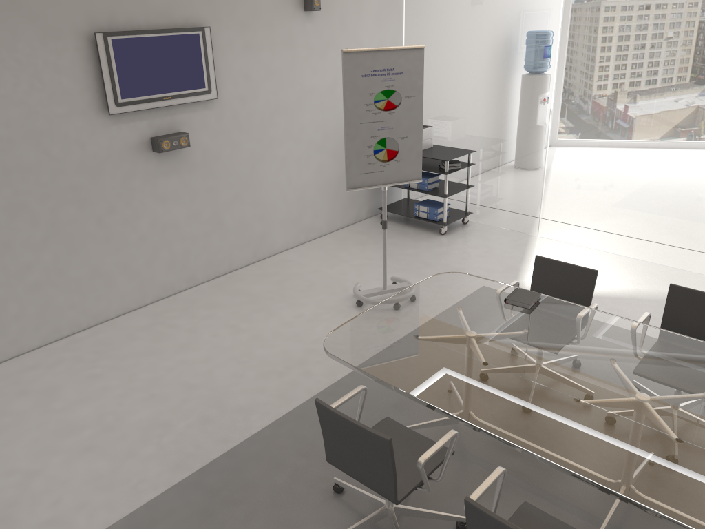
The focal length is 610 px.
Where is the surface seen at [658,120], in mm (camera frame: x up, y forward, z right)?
(1302, 5511, 2763)

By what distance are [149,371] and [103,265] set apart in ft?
3.66

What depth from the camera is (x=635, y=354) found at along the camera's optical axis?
3.09 meters

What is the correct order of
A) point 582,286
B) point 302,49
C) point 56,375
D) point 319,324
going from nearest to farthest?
point 582,286
point 56,375
point 319,324
point 302,49

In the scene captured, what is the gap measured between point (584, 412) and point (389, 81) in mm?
2916

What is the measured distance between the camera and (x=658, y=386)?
2831mm

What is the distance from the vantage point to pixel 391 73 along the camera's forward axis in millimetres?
4611

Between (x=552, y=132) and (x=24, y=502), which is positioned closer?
(x=24, y=502)

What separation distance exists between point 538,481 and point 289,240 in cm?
389

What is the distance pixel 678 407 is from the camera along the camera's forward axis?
269cm

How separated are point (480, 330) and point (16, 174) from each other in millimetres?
3376

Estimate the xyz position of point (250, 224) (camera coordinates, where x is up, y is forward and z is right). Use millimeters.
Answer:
(398, 6032, -1010)

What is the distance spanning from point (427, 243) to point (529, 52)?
7.13ft

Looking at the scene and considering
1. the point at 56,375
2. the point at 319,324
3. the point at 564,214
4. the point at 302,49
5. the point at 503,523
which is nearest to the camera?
the point at 503,523

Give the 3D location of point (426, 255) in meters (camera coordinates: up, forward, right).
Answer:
(0.09, 6.25, 0.76)

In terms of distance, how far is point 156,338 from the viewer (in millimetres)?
4826

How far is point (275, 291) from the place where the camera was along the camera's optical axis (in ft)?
18.3

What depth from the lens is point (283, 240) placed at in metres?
6.43

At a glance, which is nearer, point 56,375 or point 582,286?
point 582,286

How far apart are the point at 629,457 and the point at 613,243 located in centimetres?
416

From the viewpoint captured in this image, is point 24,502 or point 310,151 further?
point 310,151

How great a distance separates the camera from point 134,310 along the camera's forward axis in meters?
5.28

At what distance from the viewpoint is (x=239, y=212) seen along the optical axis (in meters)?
5.90
